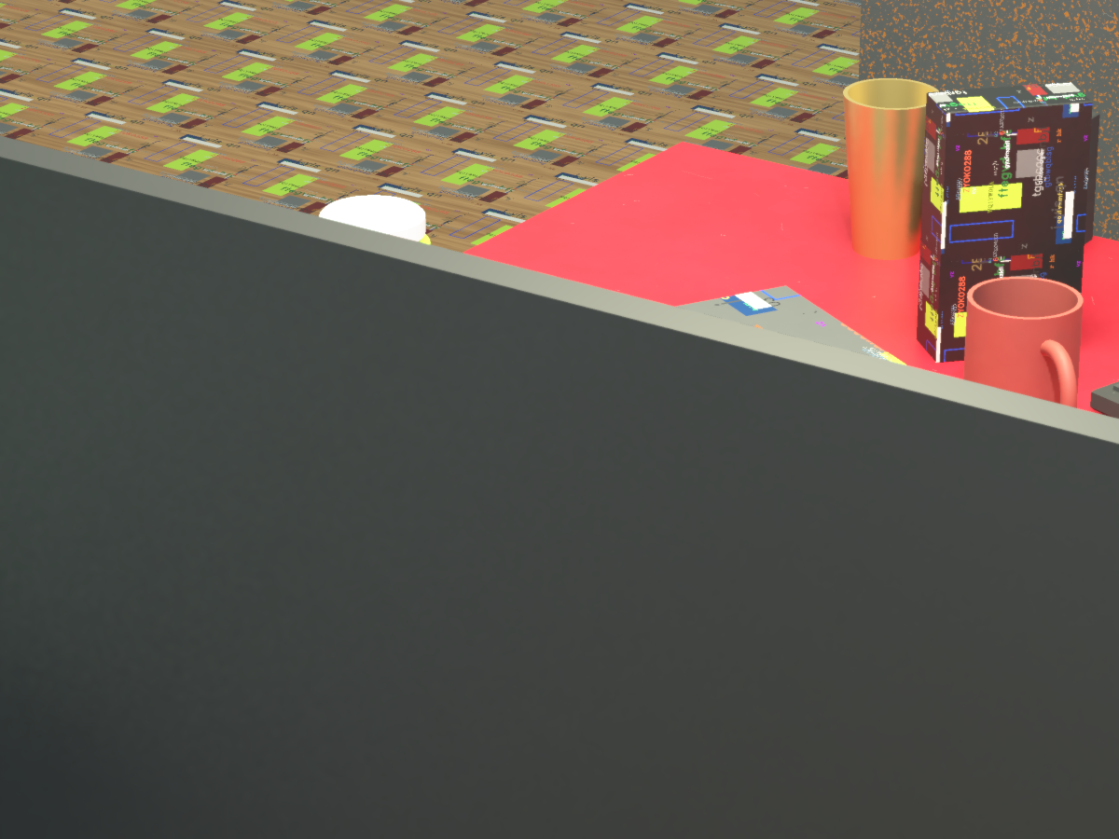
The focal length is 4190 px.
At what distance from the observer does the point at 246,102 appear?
561.8cm

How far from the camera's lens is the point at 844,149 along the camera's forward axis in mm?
5455

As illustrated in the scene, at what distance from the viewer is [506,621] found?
168.0 cm

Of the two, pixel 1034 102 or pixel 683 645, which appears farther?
pixel 1034 102

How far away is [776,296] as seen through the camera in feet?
8.96

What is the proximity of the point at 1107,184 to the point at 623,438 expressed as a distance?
5.284 feet

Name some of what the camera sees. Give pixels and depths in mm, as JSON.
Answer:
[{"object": "cup", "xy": [886, 165], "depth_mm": 2788}]

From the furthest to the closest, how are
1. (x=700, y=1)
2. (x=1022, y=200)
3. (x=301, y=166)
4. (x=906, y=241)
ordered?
1. (x=700, y=1)
2. (x=301, y=166)
3. (x=906, y=241)
4. (x=1022, y=200)

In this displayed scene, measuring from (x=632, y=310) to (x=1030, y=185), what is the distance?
41.73 inches

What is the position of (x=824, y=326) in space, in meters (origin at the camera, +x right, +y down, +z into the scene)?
(0.170, -0.059, 2.684)

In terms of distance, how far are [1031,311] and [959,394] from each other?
1.01 meters

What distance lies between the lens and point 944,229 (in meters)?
2.62

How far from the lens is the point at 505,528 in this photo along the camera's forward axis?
5.460 feet

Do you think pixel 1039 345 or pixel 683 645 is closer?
pixel 683 645

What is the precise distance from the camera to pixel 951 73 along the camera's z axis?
126.51 inches

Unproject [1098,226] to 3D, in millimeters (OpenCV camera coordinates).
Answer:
(409, -146, 3184)

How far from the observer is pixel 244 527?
5.730 ft

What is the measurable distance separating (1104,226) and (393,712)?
61.00 inches
